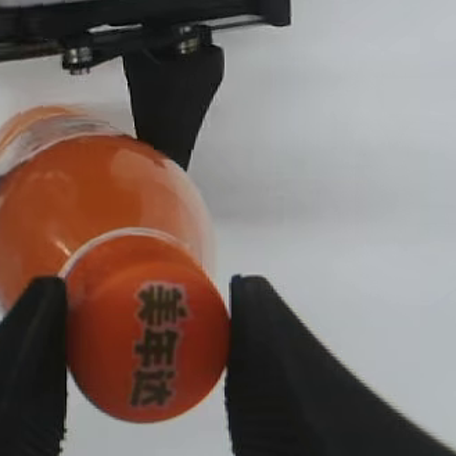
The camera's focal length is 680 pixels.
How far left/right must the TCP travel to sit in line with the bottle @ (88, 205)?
left: 13 millimetres

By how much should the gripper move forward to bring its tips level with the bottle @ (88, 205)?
37 millimetres

